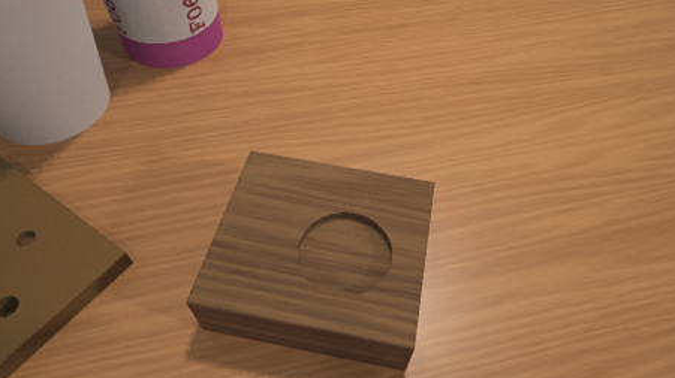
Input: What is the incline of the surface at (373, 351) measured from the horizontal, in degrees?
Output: 90°.
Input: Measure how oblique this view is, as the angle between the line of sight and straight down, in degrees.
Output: 36°.
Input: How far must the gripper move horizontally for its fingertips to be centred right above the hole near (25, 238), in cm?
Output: 14 centimeters.
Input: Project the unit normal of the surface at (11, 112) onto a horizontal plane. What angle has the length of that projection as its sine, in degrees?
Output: 82°.
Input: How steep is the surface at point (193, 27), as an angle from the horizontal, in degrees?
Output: 90°.
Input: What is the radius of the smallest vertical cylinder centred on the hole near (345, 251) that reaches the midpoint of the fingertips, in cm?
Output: 5 centimeters.
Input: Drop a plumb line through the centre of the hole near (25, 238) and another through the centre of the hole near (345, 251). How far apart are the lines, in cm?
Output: 12 centimeters.
